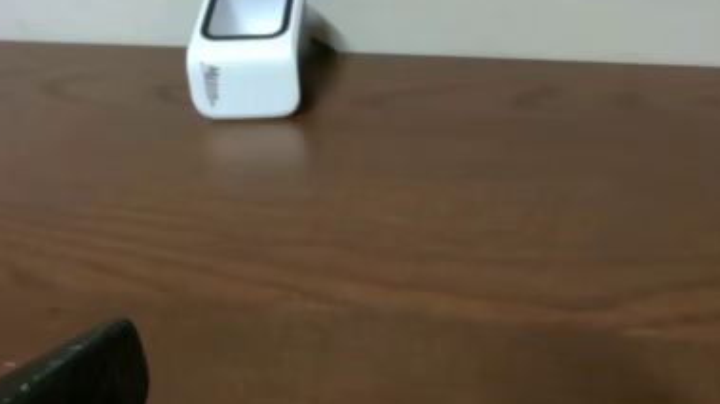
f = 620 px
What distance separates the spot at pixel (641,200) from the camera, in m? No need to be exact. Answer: Approximately 0.38 metres.
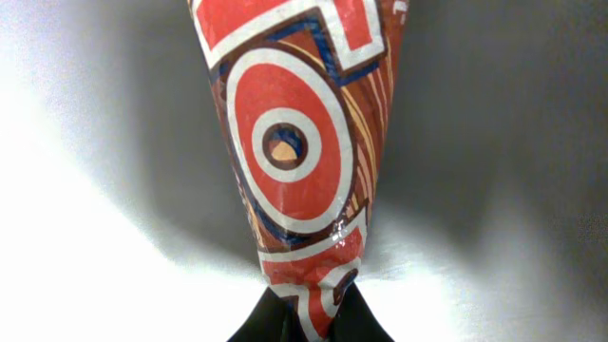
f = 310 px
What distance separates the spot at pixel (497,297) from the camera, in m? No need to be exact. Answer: Approximately 0.09 metres.
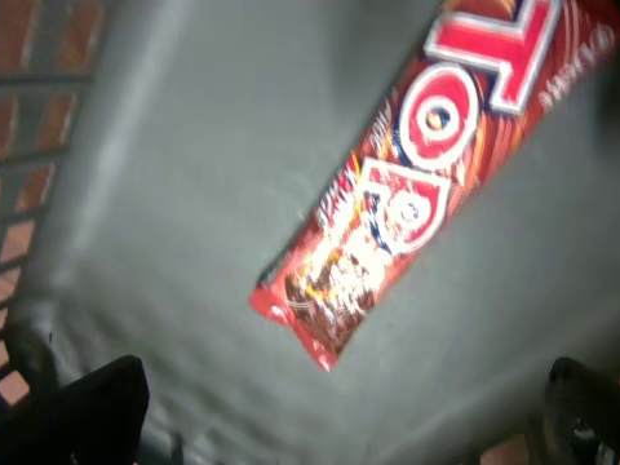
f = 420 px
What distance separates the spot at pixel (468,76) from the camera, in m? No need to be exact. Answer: Approximately 0.12 metres.
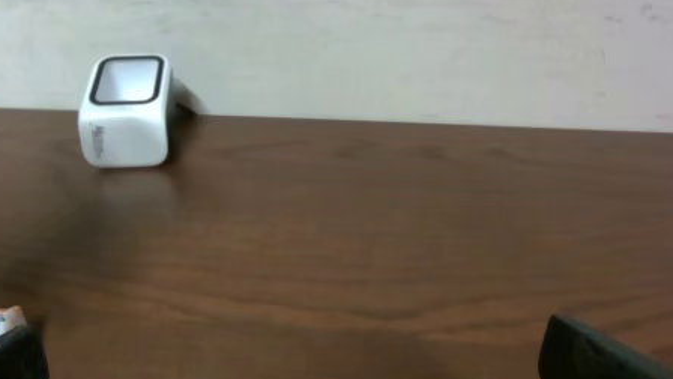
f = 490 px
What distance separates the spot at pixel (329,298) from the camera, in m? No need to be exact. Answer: Approximately 0.34 metres.
